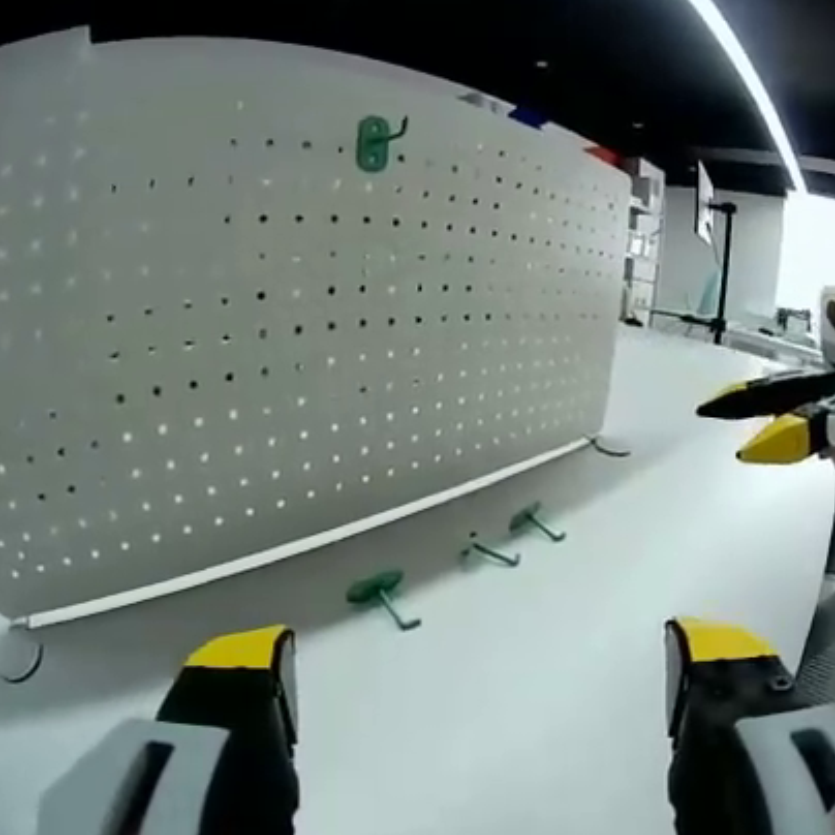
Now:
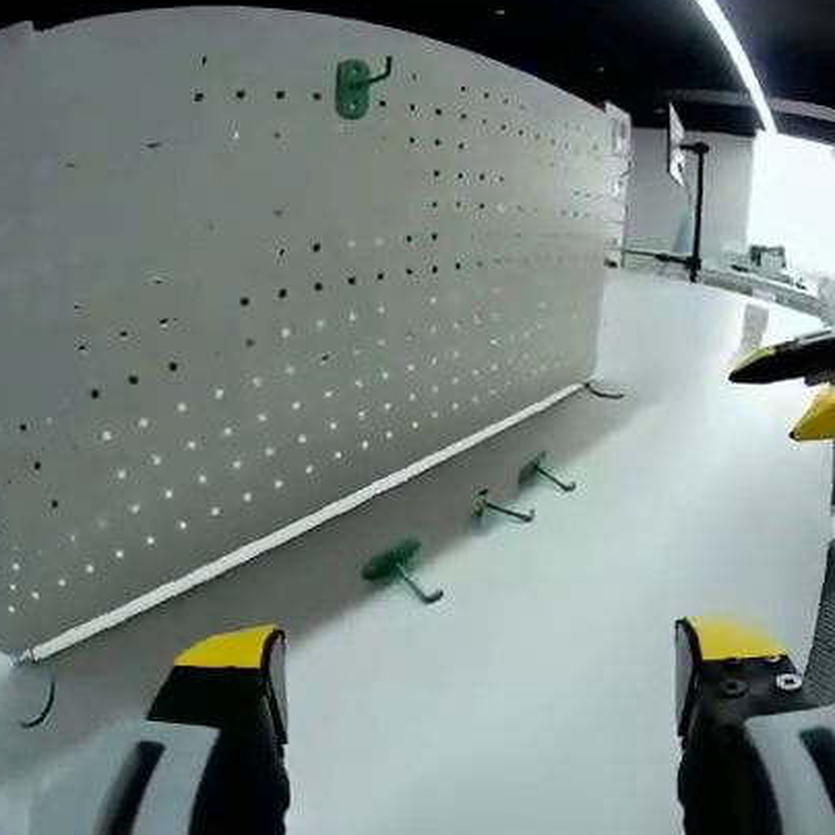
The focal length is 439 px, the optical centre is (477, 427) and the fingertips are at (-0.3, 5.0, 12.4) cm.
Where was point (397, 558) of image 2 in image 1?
[381, 586]
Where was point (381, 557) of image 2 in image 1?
[365, 583]
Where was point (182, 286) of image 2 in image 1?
[208, 311]
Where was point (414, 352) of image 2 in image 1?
[420, 396]
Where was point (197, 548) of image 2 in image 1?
[197, 552]
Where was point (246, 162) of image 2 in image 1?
[272, 205]
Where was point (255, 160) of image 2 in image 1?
[279, 204]
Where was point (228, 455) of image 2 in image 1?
[237, 472]
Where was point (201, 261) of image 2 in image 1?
[224, 291]
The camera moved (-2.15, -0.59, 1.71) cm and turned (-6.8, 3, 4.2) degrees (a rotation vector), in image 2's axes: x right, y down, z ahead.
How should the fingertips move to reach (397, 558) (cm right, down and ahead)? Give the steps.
Match in image 1: (381, 586)
Lens distortion: small
Corrected for the turn = (381, 586) rotated by (6.8, -3, -4.2) degrees = (370, 538)
Parallax in x = 370 - 397 = -27 px
Pixels from centre = 370 - 477 = -107 px
Depth = (focal length * move right - pixels from centre * move ahead) / parallax = (439 * (-2.15) - (-107) * 1.71) / (-27) = (-943.85 - (-182.97)) / (-27) = -760.88 / (-27) = 28.2 cm
Right of the camera ≈ -5.3 cm
Down from the camera ≈ 8.8 cm
From the fingertips = (right, down, depth) - fingertips = (-5.3, 8.8, 28.2) - (-0.3, 5.0, 12.4) = (-5.0, 3.8, 15.8) cm
Between the fingers? no
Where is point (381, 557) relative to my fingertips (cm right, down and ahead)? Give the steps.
Match in image 1: (365, 583)
Lens distortion: small
Corrected for the turn = (365, 583) rotated by (6.8, -3, -4.2) degrees = (354, 537)
Parallax in x = 354 - 381 = -27 px
Pixels from centre = 354 - 477 = -123 px
Depth = (focal length * move right - pixels from centre * move ahead) / parallax = (439 * (-2.15) - (-123) * 1.71) / (-27) = (-943.85 - (-210.33)) / (-27) = -733.52 / (-27) = 27.2 cm
Right of the camera ≈ -6.2 cm
Down from the camera ≈ 8.4 cm
From the fingertips = (right, down, depth) - fingertips = (-6.2, 8.4, 27.2) - (-0.3, 5.0, 12.4) = (-5.9, 3.4, 14.8) cm
Between the fingers? no
